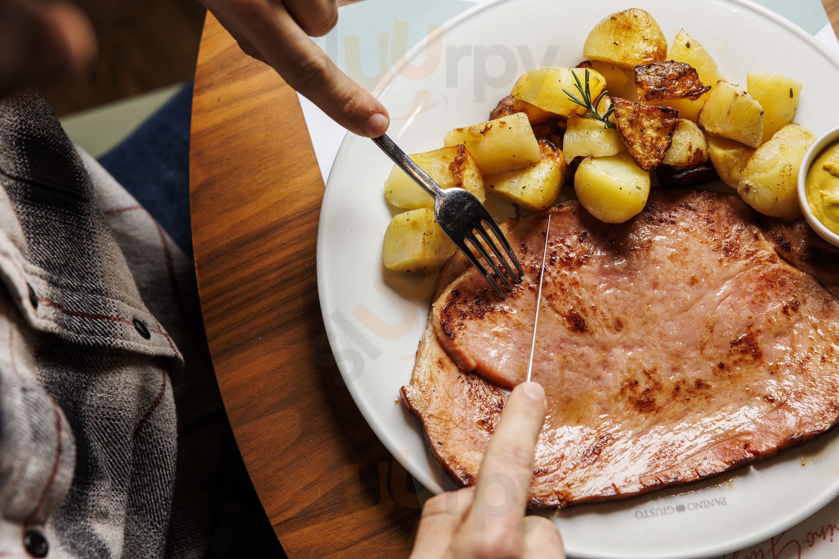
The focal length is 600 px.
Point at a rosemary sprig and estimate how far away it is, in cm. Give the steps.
Pixel: (588, 102)
Edge pixels: (571, 72), (612, 127)
Size in the image = √((612 − 571)² + (127 − 72)²) = 69 px
True size ≈ 3.3 cm
Depth = focal length × true size / size in the image = 600 × 3.3 / 69 = 28.7 cm
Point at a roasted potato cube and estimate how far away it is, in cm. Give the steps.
Pixel: (441, 172)
Edge pixels: (384, 192), (476, 165)
Size in the image = √((476 − 384)² + (192 − 165)²) = 96 px
True size ≈ 4.7 cm
Depth = focal length × true size / size in the image = 600 × 4.7 / 96 = 29.4 cm
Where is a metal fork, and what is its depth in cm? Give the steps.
Pixel: (461, 220)
Edge pixels: (384, 134), (518, 282)
Size in the image = √((518 − 384)² + (282 − 134)²) = 200 px
True size ≈ 9.3 cm
Depth = focal length × true size / size in the image = 600 × 9.3 / 200 = 27.9 cm
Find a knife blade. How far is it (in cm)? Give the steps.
Pixel: (539, 296)
Edge pixels: (528, 381), (549, 214)
Size in the image = √((549 − 528)² + (381 − 214)²) = 168 px
True size ≈ 8.3 cm
Depth = focal length × true size / size in the image = 600 × 8.3 / 168 = 29.6 cm
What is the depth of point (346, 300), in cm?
28.7
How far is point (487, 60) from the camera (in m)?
0.316
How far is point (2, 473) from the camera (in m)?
0.201
